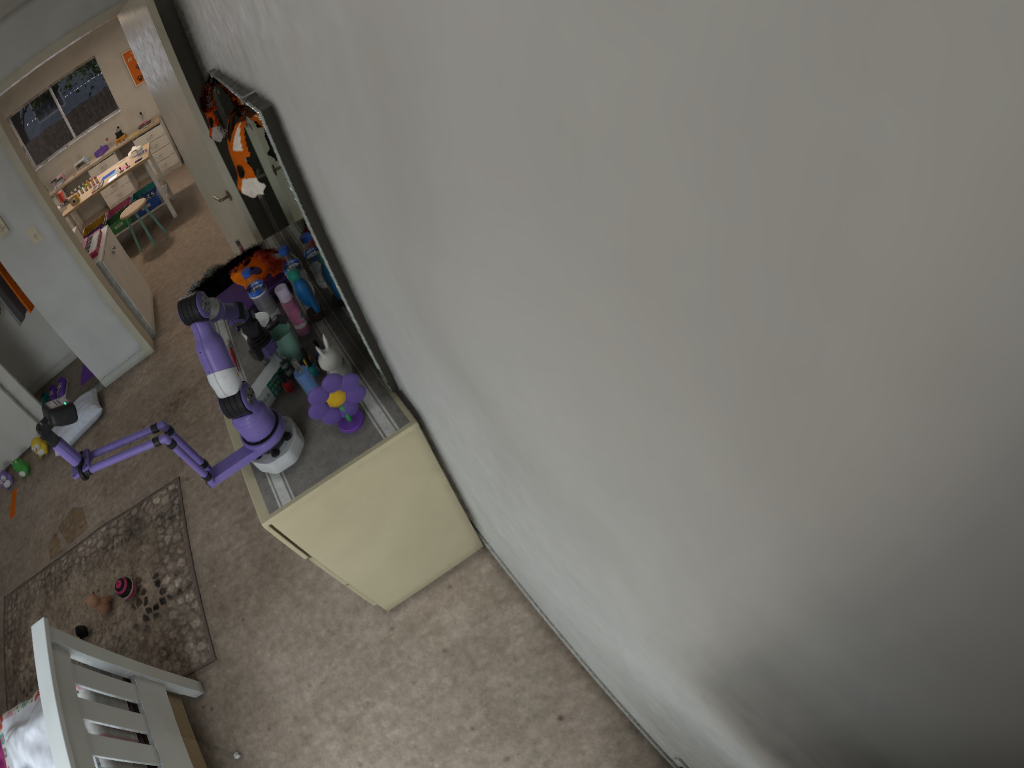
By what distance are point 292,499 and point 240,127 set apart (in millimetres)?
839

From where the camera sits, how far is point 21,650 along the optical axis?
1.633 meters

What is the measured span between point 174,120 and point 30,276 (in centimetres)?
140.8

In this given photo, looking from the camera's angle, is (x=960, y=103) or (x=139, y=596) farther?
(x=139, y=596)

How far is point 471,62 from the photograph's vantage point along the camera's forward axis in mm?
205

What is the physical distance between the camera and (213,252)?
3666mm

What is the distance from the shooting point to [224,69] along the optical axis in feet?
3.550

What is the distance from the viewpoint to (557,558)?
74.3 centimetres

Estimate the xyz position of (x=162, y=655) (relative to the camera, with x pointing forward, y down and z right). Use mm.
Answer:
(1649, 1180, -1519)

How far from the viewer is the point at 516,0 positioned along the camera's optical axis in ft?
0.509

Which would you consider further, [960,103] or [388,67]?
[388,67]

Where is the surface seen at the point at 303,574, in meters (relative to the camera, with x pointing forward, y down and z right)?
(1.858, 0.769, -0.841)

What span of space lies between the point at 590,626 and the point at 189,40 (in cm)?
313.4

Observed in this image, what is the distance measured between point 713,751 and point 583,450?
649 millimetres

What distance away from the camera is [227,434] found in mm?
2387

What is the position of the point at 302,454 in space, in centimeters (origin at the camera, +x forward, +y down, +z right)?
(118.8, 17.4, -51.7)

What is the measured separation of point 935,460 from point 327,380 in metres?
1.126

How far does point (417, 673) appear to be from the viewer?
5.151ft

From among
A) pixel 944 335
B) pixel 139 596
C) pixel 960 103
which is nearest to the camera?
pixel 960 103

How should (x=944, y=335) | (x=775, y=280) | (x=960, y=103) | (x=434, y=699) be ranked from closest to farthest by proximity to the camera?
(x=960, y=103) → (x=944, y=335) → (x=775, y=280) → (x=434, y=699)

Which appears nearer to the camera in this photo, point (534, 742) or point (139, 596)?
point (534, 742)

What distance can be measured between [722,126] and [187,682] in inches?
89.68

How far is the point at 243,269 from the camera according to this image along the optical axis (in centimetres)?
141.1
